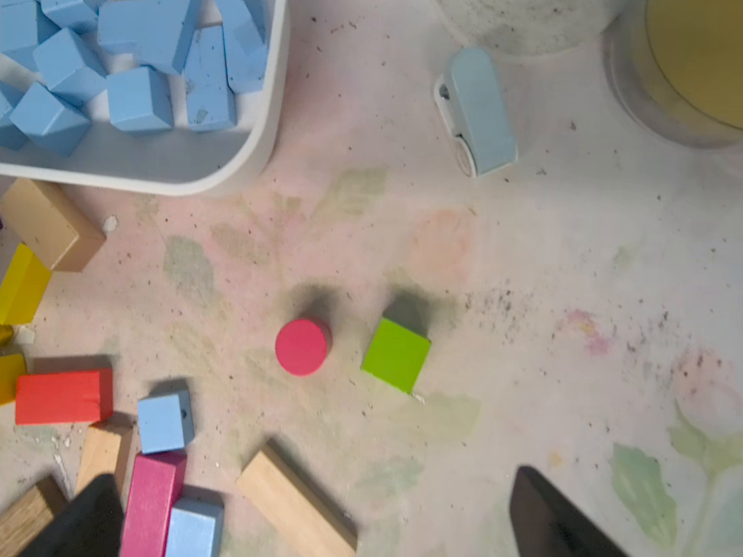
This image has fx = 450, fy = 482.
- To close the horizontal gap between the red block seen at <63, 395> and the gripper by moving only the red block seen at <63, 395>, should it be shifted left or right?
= right
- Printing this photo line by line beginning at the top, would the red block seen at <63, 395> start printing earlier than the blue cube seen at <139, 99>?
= no
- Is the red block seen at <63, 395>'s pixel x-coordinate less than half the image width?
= yes
